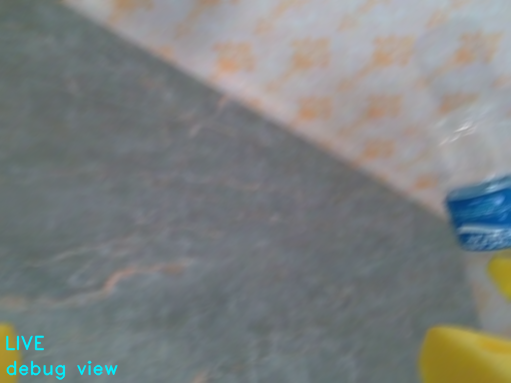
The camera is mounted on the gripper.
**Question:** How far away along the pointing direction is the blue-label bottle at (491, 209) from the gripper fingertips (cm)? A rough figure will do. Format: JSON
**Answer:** {"estimate_cm": 22}

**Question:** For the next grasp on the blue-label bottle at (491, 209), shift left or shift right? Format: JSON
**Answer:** {"estimate": "right"}

